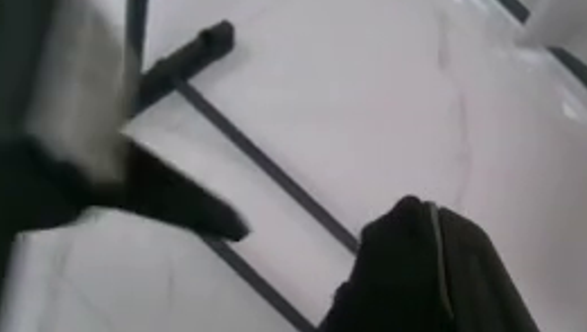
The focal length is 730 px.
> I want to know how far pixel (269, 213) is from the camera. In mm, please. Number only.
1050
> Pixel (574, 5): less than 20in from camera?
no
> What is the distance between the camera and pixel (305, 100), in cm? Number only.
116.4
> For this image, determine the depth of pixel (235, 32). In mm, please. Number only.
1162
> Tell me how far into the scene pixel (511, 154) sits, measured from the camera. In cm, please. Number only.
121.0
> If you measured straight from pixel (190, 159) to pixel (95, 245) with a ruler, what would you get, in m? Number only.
0.184
